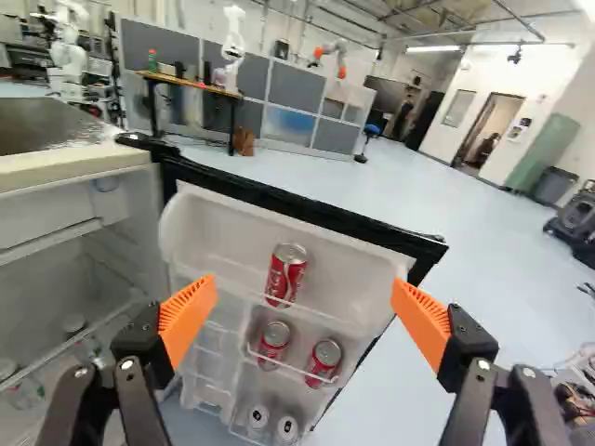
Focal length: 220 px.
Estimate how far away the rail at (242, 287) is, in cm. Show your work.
Actual size ≈ 34.1 cm
Edges: (174, 262), (368, 334)
Size in pixels = √((368 - 174)² + (334 - 262)²) = 207 px
Depth = focal length × actual size / size in pixels = 220 × 34.1 / 207 = 36.2 cm
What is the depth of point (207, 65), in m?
2.585
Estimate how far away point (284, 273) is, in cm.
33.0
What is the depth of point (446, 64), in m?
7.180
